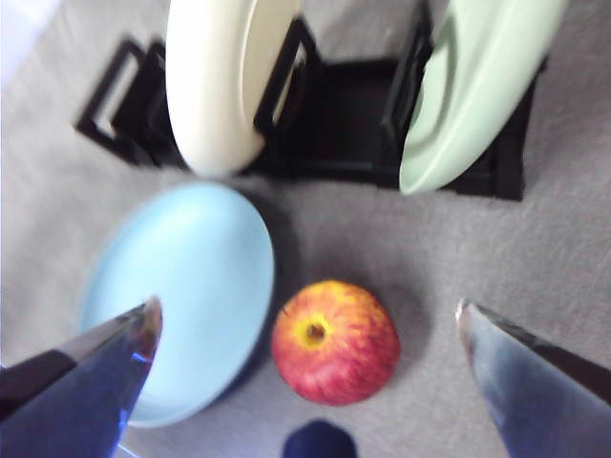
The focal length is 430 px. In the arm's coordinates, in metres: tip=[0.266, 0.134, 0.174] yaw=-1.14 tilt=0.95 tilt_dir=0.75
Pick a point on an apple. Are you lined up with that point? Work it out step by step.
Apple: at (335, 341)
Spot straight below the gripper: (415, 391)
Gap right in the picture ~ -0.028 m
Gap up in the picture ~ 0.017 m
Picture right, in the arm's axes = (cos(yaw), sin(yaw)) = (cos(-1.14), sin(-1.14)) = (0.418, -0.909)
Picture up, in the arm's axes = (-sin(yaw), cos(yaw)) = (0.909, 0.418)
Move = gap right * picture right + gap up * picture up = -0.028 * (0.418, -0.909) + 0.017 * (0.909, 0.418) = (0.004, 0.033) m
New position = tip + move = (0.266, 0.134) + (0.004, 0.033) = (0.270, 0.167) m
Distance to move = sqrt(0.004**2 + 0.033**2) = 0.033 m
Lined up (within 0.02 m)? 0.033 >= 0.02, so no
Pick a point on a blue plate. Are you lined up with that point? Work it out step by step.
Blue plate: at (177, 296)
Spot straight below the gripper: (415, 391)
Gap right in the picture ~ -0.197 m
Gap up in the picture ~ 0.087 m
Picture right, in the arm's axes = (cos(yaw), sin(yaw)) = (cos(-1.14), sin(-1.14)) = (0.418, -0.909)
Picture up, in the arm's axes = (-sin(yaw), cos(yaw)) = (0.909, 0.418)
Move = gap right * picture right + gap up * picture up = -0.197 * (0.418, -0.909) + 0.087 * (0.909, 0.418) = (-0.003, 0.215) m
New position = tip + move = (0.266, 0.134) + (-0.003, 0.215) = (0.263, 0.349) m
Distance to move = sqrt((-0.003)**2 + 0.215**2) = 0.215 m
Lined up (within 0.02 m)? 0.215 >= 0.02, so no
